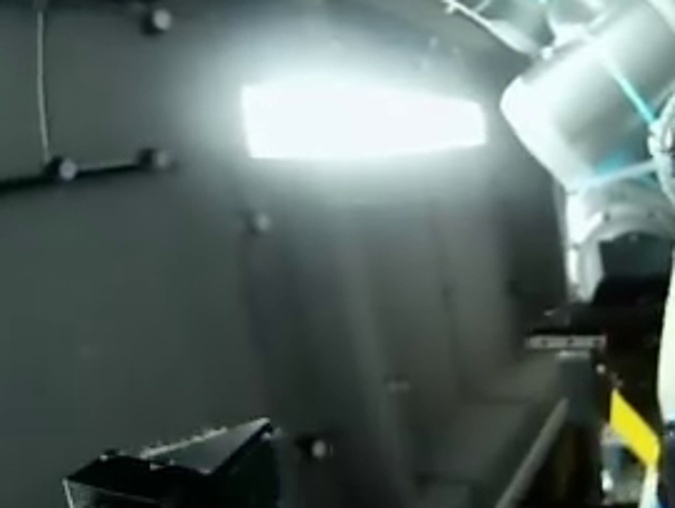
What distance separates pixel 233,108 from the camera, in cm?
Roughly 295.1 centimetres.
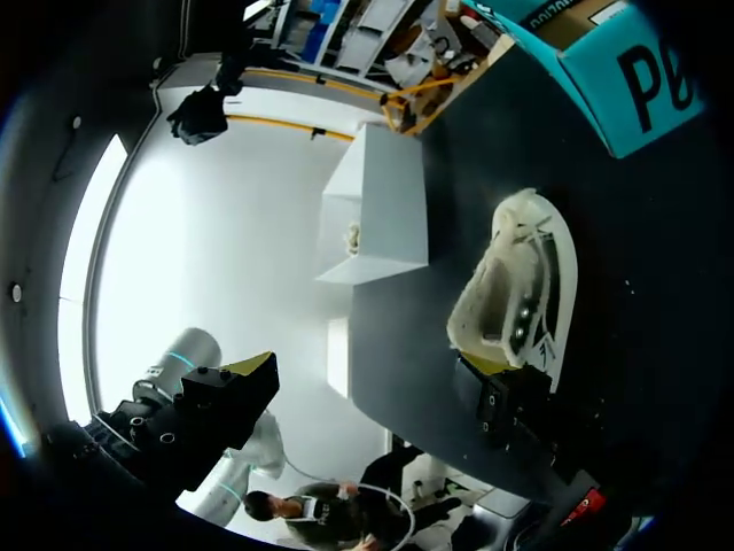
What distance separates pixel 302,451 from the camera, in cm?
Roughly 129.9 centimetres.
